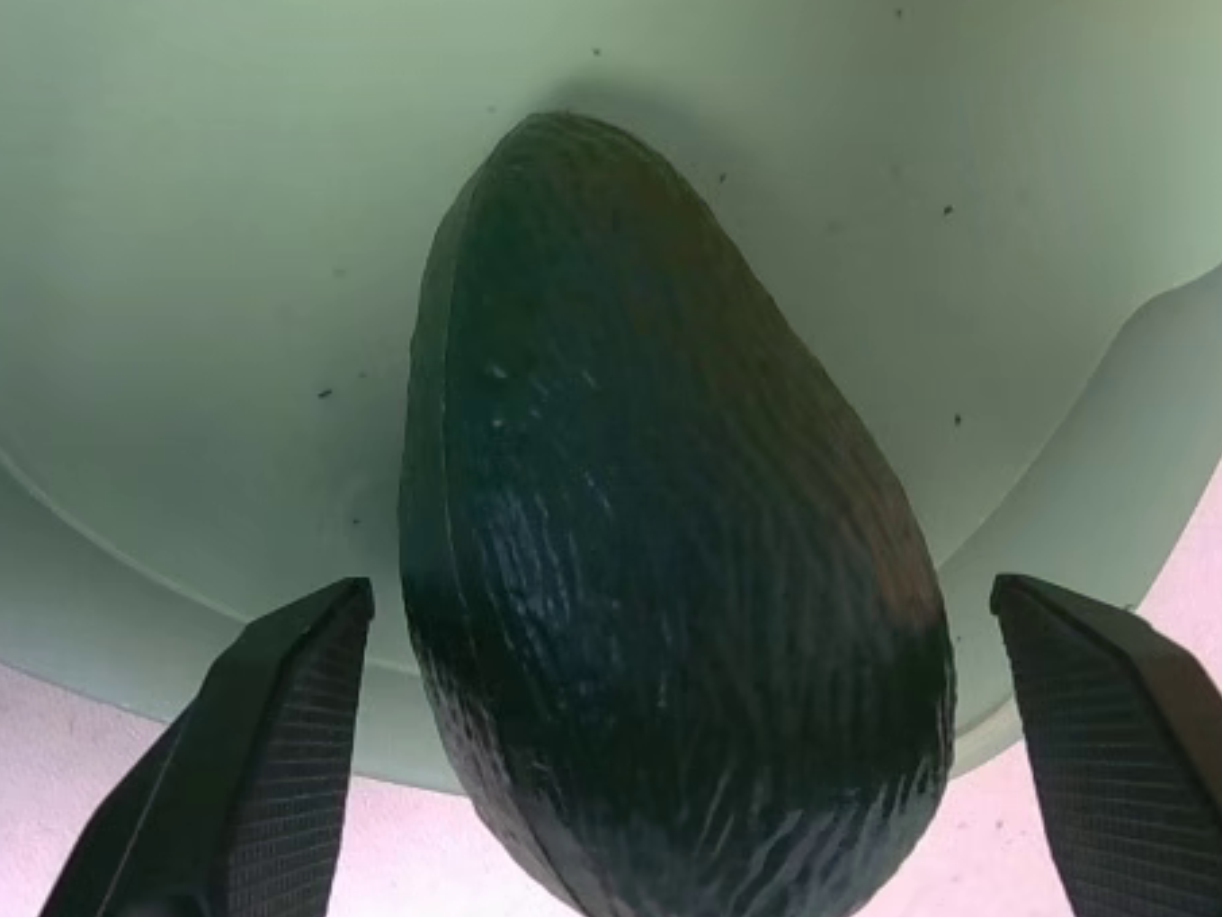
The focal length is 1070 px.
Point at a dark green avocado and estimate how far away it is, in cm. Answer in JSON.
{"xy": [675, 597], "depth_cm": 9.6}
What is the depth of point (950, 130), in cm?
14.4
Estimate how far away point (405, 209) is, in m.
0.136
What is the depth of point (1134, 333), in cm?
15.4
